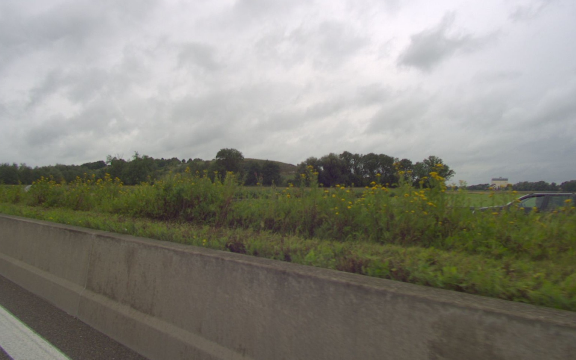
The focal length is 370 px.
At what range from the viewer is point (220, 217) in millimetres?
5863

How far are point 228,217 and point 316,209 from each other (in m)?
1.58

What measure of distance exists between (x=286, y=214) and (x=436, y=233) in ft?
6.11

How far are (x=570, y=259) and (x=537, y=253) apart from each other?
20cm

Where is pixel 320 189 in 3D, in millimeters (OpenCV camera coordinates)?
(457, 127, 5413)

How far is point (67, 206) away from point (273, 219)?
6.43 meters

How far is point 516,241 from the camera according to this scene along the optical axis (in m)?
3.39

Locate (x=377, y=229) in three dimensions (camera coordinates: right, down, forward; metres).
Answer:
(1.04, 0.56, 4.45)

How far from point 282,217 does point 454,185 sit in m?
2.06

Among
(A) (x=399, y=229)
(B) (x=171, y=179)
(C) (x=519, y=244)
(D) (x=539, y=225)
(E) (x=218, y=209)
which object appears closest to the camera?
(C) (x=519, y=244)

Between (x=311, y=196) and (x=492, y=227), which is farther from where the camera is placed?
(x=311, y=196)

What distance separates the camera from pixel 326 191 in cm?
495

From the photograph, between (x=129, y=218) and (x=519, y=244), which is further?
(x=129, y=218)

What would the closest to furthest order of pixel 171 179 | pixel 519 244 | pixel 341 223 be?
pixel 519 244, pixel 341 223, pixel 171 179

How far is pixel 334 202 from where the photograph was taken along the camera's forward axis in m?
4.62

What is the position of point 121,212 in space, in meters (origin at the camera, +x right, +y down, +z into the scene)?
(-3.30, 0.63, 7.27)

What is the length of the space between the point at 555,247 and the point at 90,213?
7.12 metres

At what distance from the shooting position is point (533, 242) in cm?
330

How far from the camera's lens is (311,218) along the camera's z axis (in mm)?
4828

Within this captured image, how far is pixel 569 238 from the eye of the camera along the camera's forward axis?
3.39 m

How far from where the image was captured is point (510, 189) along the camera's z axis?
13.3 feet

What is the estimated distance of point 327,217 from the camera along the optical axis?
4.77 meters

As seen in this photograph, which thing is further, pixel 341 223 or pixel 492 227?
pixel 341 223
